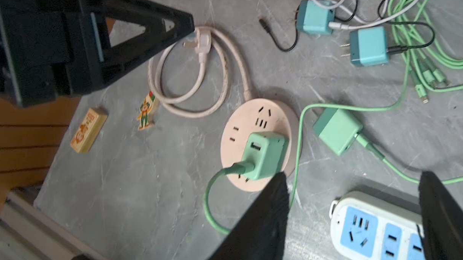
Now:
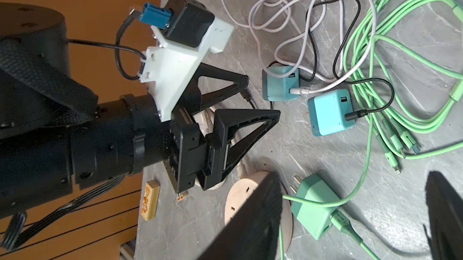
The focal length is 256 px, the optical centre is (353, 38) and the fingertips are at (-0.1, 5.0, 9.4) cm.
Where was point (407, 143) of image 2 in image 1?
[438, 77]
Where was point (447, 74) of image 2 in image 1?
out of view
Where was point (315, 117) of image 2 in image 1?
[357, 45]
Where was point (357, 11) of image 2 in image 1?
out of view
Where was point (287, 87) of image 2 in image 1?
[327, 19]
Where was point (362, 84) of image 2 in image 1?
[405, 26]
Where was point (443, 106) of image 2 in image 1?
out of view
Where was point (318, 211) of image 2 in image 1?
[345, 128]
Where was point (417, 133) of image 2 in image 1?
[450, 69]
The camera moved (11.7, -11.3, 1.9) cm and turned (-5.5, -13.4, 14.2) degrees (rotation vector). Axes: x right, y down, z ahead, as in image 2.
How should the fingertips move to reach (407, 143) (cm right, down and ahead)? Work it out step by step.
Same point in image 1: (438, 77)
Lens distortion: small
Without the rotation = (438, 77) rotated by (5.5, 13.4, -14.2) degrees = (515, 23)
Parallax in y = 23 - 143 = -120 px
Pixels from centre = 23 - 38 = -15 px
Depth = (focal length * move down - pixels from centre * move ahead) / parallax = (256 * (-11.3) - (-15) * 1.9) / (-120) = (-2892.8 - (-28.5)) / (-120) = -2864.3 / (-120) = 23.9 cm
Right of the camera: about 5.1 cm
Down from the camera: about 9.2 cm
From the fingertips = (right, down, depth) - fingertips = (5.1, 9.2, 23.9) - (-0.1, 5.0, 9.4) = (5.2, 4.2, 14.5) cm
Between the fingers? no
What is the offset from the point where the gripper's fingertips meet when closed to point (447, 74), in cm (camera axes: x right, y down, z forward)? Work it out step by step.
Same point in image 1: out of view, so can't triangulate
Depth by eye: about 22.9 cm
Right of the camera: about 8.5 cm
Down from the camera: about 3.1 cm
From the fingertips = (right, down, depth) - fingertips = (8.5, 3.1, 22.9) - (-0.1, 5.0, 9.4) = (8.6, -1.9, 13.5) cm
Between the fingers? no
